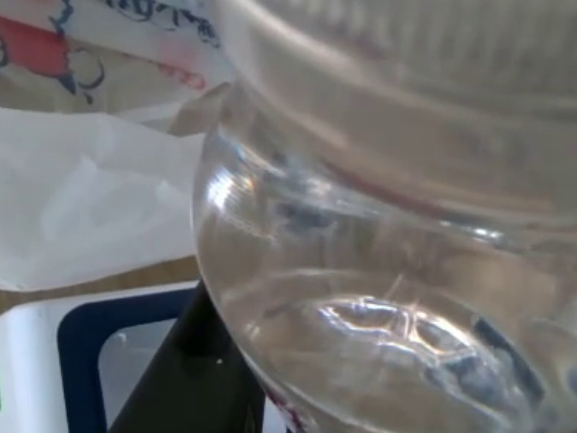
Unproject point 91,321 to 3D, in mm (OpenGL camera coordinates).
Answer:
(-71, -38, -186)

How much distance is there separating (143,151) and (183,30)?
15.6 centimetres

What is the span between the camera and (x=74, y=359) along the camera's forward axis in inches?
7.05

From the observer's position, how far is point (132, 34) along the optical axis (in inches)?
12.26

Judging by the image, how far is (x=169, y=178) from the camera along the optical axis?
208 mm

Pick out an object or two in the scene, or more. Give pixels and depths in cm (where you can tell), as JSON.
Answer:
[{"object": "scanner", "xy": [71, 396], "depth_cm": 17.5}, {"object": "clear bottle", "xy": [454, 322]}, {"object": "bag", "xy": [40, 143], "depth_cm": 17.5}]

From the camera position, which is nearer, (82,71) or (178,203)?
(178,203)

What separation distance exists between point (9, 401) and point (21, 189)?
0.243 ft

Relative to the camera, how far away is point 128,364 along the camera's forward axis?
188mm

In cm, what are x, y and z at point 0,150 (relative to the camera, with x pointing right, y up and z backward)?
(-9.1, 2.1, -16.7)

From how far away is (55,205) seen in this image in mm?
176

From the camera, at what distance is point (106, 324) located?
188 millimetres

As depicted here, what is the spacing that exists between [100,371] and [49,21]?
197 millimetres

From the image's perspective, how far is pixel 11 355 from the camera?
0.18m

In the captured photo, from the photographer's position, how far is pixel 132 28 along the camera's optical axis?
311 millimetres

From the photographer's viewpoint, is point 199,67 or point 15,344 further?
point 199,67

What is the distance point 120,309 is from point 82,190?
0.153 feet
